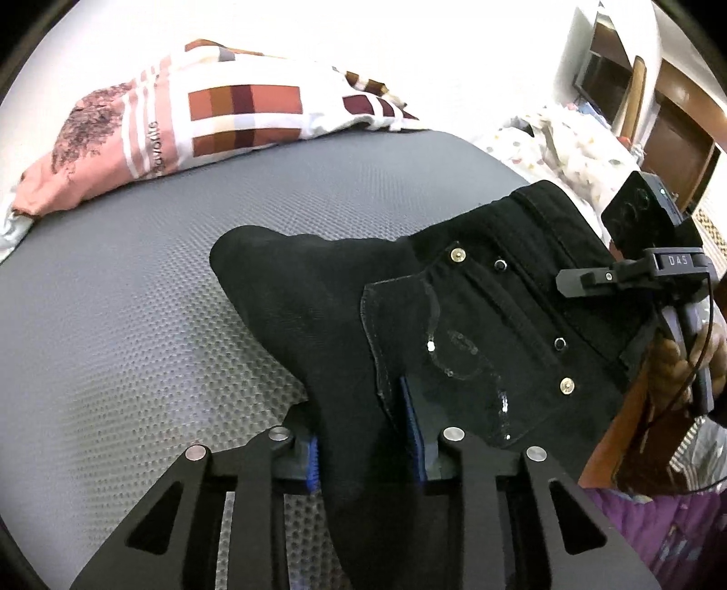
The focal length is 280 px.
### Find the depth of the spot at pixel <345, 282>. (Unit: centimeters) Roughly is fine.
Approximately 14 centimeters

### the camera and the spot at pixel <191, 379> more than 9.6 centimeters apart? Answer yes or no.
Yes

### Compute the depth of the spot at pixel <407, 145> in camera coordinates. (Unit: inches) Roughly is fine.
Approximately 18 inches

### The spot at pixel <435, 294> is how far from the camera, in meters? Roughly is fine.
Approximately 0.14 meters

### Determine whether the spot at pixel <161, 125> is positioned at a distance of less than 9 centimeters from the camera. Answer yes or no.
No

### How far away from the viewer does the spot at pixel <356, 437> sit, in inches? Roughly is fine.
Approximately 4 inches

